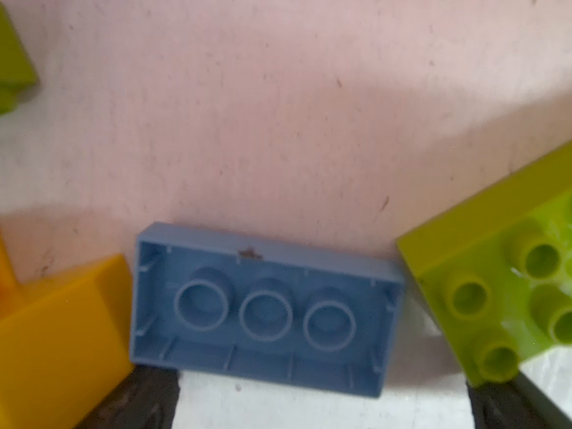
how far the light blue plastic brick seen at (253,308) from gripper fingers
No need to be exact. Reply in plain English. Around 3 cm, I'd say.
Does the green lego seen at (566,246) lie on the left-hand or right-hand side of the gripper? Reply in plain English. Right for the green lego seen at (566,246).
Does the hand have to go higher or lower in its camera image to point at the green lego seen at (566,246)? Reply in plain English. Go up to aim at the green lego seen at (566,246).
